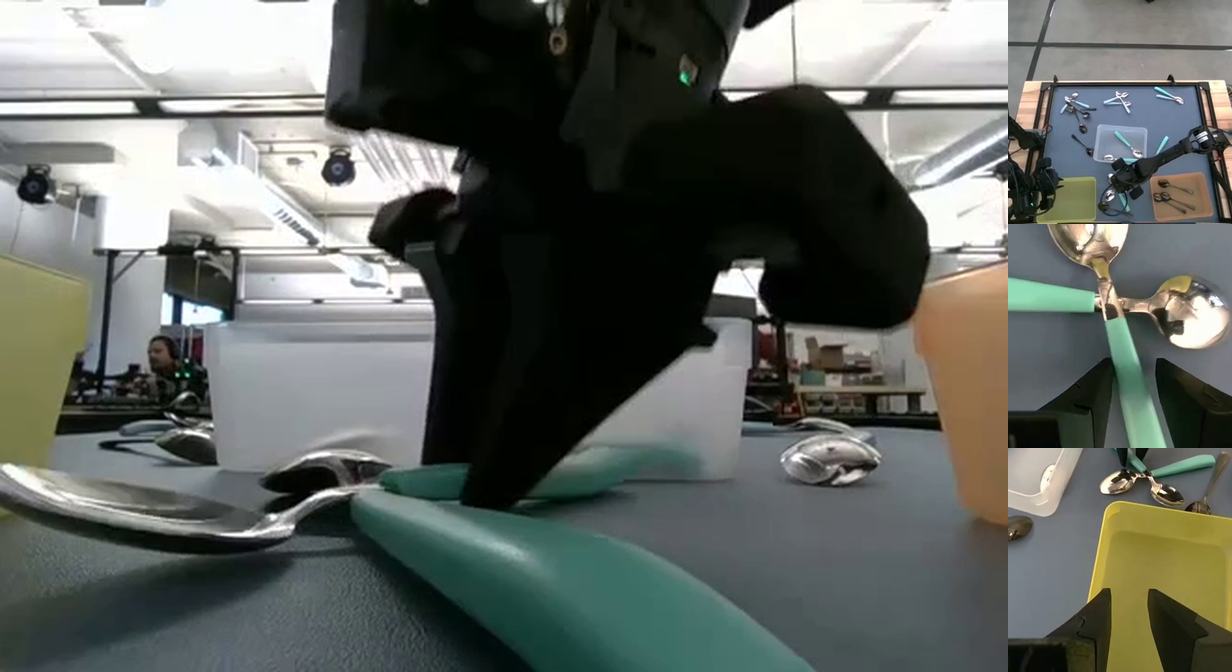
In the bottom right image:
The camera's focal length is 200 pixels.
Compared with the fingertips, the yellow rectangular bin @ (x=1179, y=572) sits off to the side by 84mm to the right.
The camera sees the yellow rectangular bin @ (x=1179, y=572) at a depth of 283mm.
